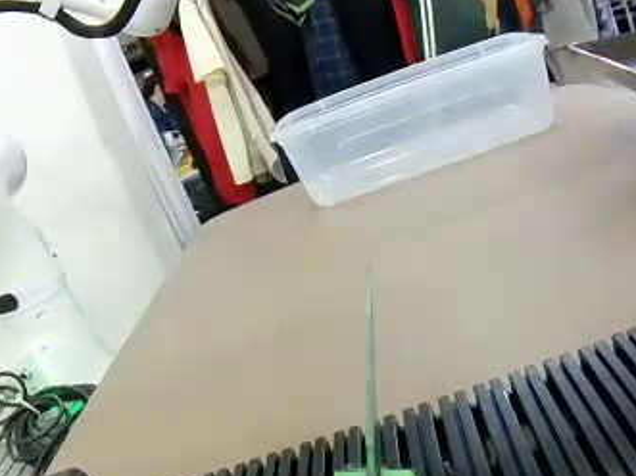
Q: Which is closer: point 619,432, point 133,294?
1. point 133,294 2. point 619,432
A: 2
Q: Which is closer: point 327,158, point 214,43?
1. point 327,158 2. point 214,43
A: 1
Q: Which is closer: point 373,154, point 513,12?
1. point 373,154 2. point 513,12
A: 1
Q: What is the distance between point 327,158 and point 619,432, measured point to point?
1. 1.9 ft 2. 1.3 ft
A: 1
